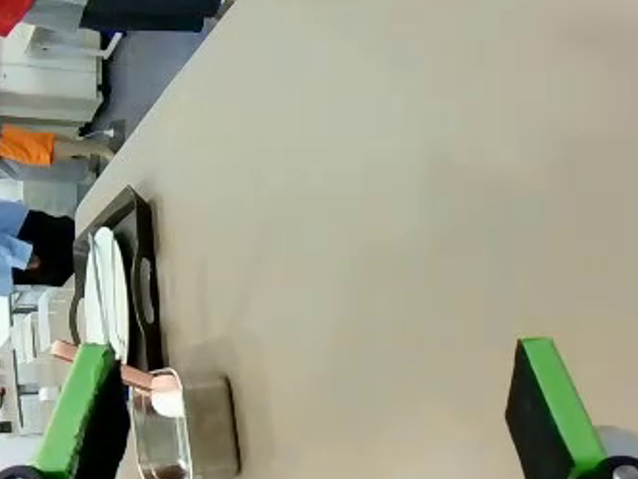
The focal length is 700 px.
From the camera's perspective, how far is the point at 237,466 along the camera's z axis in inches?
26.31

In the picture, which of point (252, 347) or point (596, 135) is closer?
point (596, 135)

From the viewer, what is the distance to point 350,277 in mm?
506

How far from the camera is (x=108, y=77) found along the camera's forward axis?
424.7cm

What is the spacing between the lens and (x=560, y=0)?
0.34 m

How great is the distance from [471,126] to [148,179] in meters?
0.60

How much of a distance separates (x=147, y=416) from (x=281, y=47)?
45.9 cm

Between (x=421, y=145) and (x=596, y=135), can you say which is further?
(x=421, y=145)

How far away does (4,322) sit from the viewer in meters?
4.55

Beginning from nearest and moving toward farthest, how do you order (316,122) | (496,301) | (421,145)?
(496,301)
(421,145)
(316,122)

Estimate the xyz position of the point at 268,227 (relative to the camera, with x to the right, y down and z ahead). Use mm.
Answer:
(-45, -10, 615)

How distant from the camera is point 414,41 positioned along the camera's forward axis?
0.44m

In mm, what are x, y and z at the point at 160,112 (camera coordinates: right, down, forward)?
(-203, -159, 864)

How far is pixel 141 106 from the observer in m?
3.70

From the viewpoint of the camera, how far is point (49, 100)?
401.1 centimetres

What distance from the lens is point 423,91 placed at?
0.43m

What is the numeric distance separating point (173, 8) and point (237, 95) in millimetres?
1961

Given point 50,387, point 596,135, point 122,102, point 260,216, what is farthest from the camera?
point 122,102

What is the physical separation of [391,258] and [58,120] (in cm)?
410.6

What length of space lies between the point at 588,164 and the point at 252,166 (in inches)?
14.58

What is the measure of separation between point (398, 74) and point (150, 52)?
3.38 meters

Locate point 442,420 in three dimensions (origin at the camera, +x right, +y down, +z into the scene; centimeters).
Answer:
(7.6, 11.3, 42.0)
